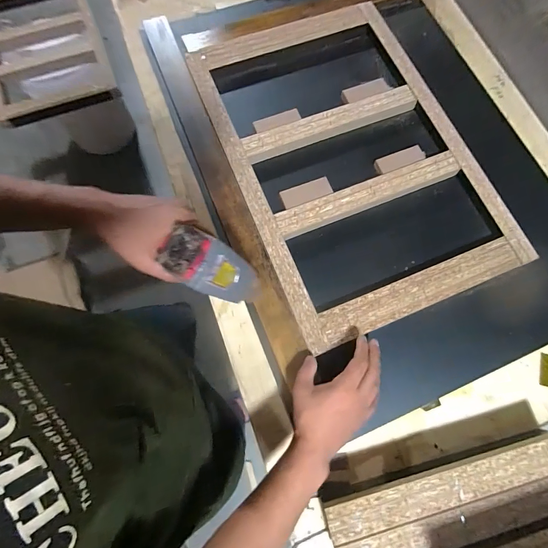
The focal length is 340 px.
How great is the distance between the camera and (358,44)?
632 millimetres

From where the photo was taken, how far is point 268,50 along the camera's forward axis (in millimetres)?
628

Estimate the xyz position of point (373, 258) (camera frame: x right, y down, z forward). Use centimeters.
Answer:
(15.8, -2.4, 51.6)

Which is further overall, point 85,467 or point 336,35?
point 336,35

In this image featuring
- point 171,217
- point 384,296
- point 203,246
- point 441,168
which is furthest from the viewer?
point 441,168

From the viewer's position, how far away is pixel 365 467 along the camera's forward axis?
0.436m

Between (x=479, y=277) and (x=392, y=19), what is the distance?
549 mm

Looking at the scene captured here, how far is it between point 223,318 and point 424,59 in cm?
63.5

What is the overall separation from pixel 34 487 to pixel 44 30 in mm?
1576

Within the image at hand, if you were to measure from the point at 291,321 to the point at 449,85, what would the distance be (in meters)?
0.560

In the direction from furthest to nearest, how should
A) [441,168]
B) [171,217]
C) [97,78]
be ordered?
[97,78]
[441,168]
[171,217]

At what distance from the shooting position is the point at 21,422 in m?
0.206

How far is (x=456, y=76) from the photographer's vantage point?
2.087 feet

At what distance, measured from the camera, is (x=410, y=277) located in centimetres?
47.9

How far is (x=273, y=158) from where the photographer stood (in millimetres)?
576

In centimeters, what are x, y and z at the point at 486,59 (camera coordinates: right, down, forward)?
(42.7, -42.8, 65.6)

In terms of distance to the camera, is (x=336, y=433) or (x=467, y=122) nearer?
(x=336, y=433)

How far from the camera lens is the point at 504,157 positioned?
0.585 m

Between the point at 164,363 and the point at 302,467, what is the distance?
19.6 centimetres

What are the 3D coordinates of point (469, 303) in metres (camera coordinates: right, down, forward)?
(0.312, 0.048, 0.511)

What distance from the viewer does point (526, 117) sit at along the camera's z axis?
59.3 cm

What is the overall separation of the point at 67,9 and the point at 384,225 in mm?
1417

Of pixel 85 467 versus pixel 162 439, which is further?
pixel 162 439
